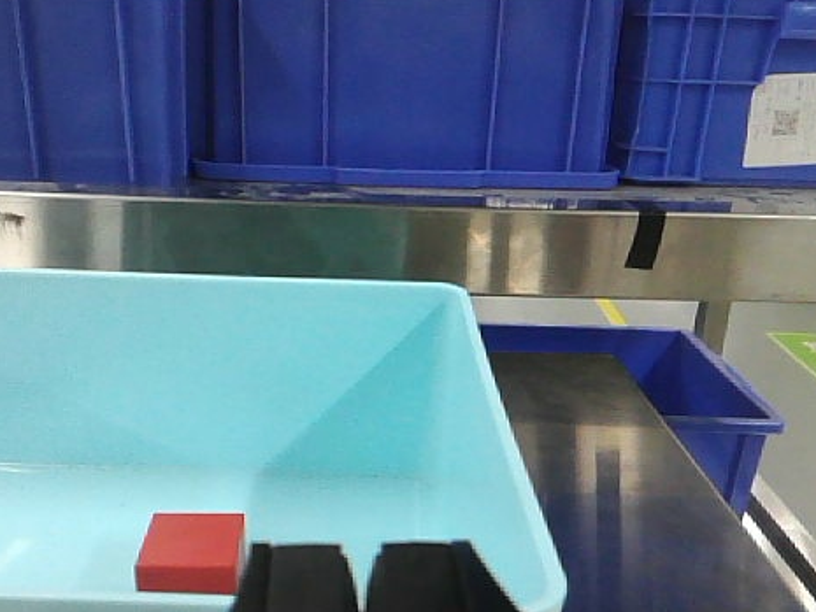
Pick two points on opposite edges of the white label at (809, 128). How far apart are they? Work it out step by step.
Real span ≈ 7.0 cm
Edges: (808, 72), (811, 165)
Span in the image = sqrt((811 - 808)^2 + (165 - 72)^2) = 93 px
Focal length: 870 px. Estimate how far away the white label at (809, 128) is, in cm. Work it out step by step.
Distance = focal length * real span / span in the image = 870 * 7.0 / 93 = 65.5 cm
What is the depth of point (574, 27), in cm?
67.1
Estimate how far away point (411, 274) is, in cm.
56.1
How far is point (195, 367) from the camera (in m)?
0.403
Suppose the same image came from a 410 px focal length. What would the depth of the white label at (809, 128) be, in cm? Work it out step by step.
Distance = focal length * real span / span in the image = 410 * 7.0 / 93 = 30.9 cm
